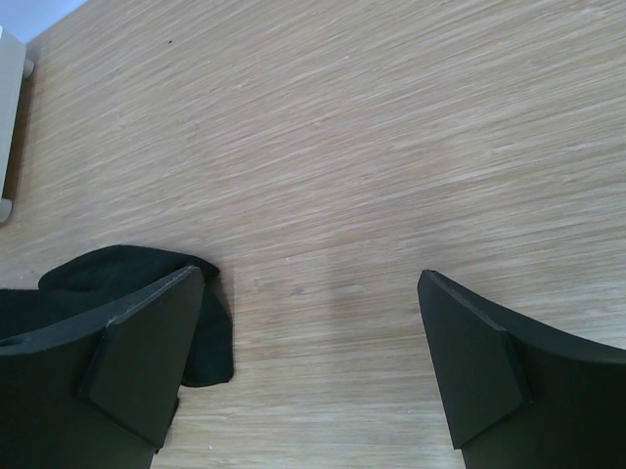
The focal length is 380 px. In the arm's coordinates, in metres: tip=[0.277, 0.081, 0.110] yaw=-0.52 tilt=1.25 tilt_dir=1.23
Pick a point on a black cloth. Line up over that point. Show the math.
Black cloth: pixel (111, 273)
Spot straight below the gripper: (386, 310)
Offset right in the image: about -0.248 m
Offset up in the image: about 0.046 m
Image right, in the arm's axes = (cos(yaw), sin(yaw)) = (cos(-0.52), sin(-0.52)) = (0.868, -0.497)
Image up, in the arm's axes = (-sin(yaw), cos(yaw)) = (0.497, 0.868)
Move = offset right * image right + offset up * image up = -0.248 * (0.868, -0.497) + 0.046 * (0.497, 0.868) = (-0.192, 0.163) m
New position = tip + move = (0.277, 0.081) + (-0.192, 0.163) = (0.085, 0.244) m
Length of the move = sqrt((-0.192)^2 + 0.163^2) = 0.252 m
Lined up before the move (within 0.02 m)? 0.252 >= 0.02, so no
